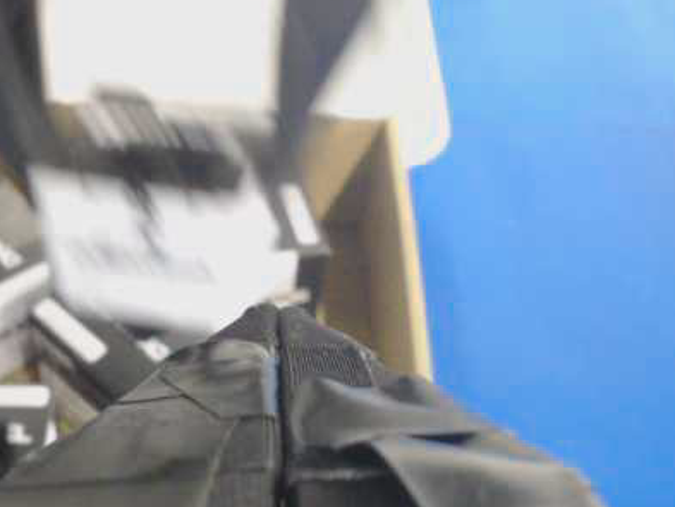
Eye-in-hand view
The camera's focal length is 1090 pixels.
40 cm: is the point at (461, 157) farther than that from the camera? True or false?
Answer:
True
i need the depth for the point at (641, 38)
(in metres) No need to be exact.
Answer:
The camera is separated from the point at (641, 38) by 0.69 m.
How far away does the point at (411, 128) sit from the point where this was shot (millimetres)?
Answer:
Measured from the camera, the point at (411, 128) is 579 mm away.
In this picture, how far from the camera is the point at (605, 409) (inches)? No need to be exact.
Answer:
From the viewpoint of this photo, the point at (605, 409) is 19 in away.
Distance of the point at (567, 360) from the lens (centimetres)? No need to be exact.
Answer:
From where the picture was taken, the point at (567, 360) is about 51 cm away.
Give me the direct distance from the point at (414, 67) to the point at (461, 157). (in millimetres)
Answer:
Between the point at (414, 67) and the point at (461, 157), the distance is 54 mm.
